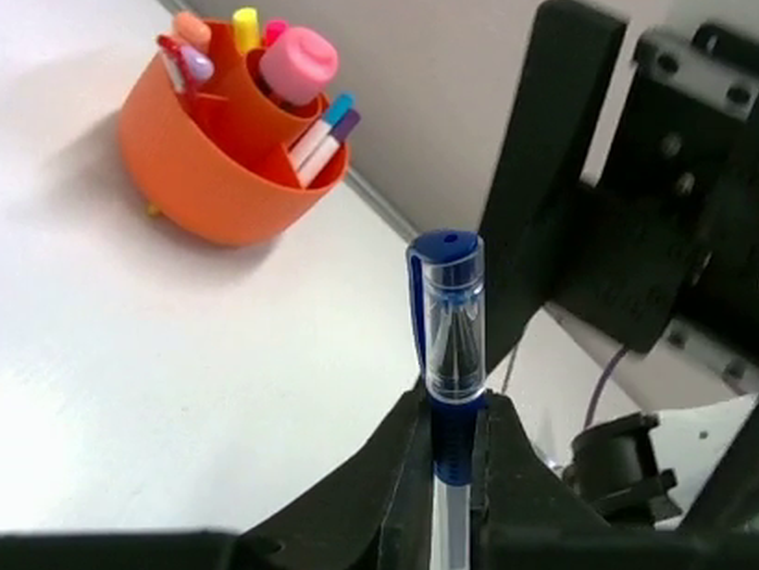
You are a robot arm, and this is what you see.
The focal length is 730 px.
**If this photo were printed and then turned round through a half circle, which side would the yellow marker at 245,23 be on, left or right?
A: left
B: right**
B: right

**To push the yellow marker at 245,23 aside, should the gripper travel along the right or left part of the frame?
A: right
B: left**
B: left

